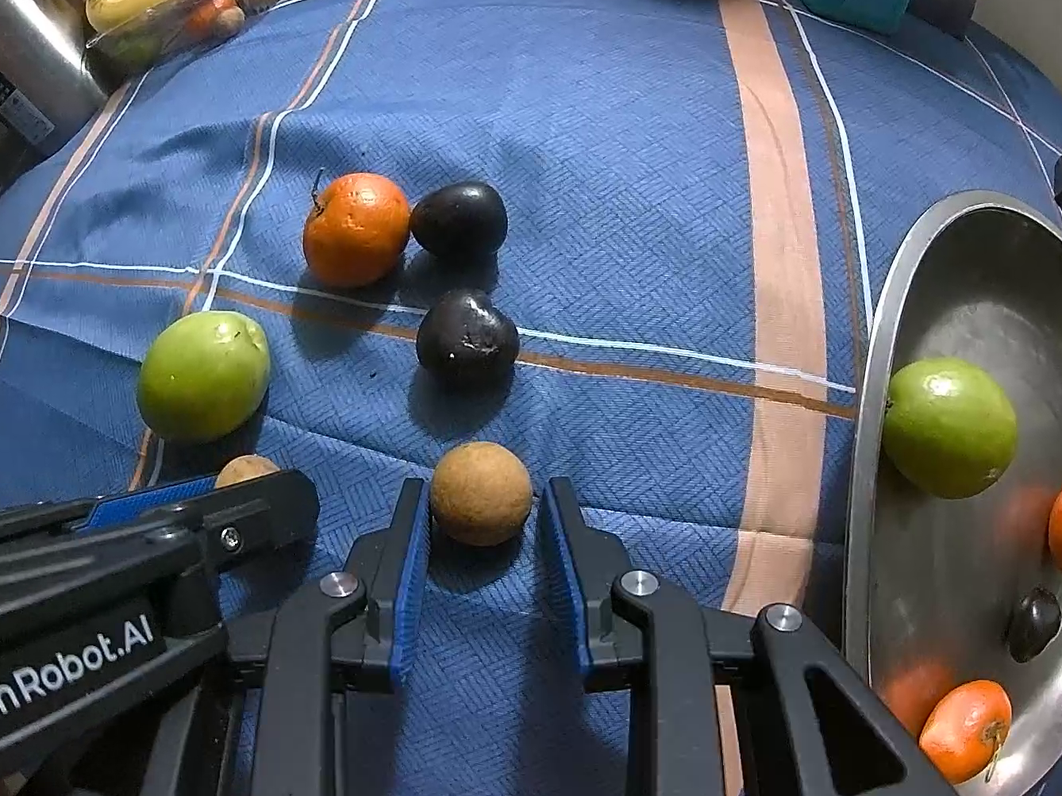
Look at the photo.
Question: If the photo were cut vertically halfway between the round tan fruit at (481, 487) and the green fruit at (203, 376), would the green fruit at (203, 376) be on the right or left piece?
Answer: left

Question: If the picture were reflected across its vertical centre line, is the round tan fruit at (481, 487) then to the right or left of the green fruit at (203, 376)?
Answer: left

